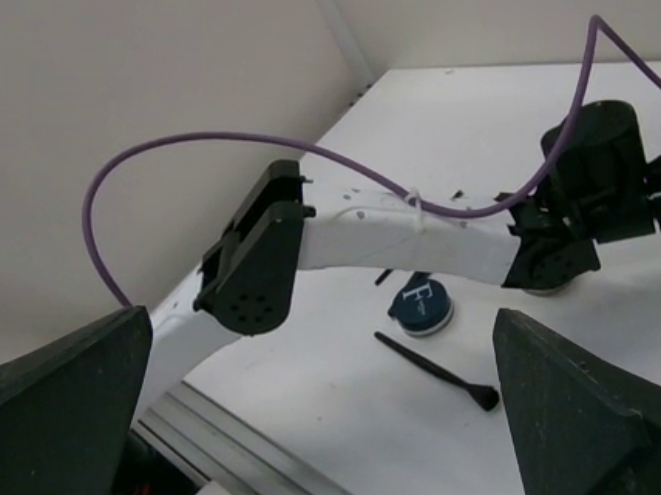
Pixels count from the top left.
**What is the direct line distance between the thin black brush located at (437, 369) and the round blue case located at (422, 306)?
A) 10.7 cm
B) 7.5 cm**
B)

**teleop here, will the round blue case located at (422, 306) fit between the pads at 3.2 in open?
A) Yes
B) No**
A)

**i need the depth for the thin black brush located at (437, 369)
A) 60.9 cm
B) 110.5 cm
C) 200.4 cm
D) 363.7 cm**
A)

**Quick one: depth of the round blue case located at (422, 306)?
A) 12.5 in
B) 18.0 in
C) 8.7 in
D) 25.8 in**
D)

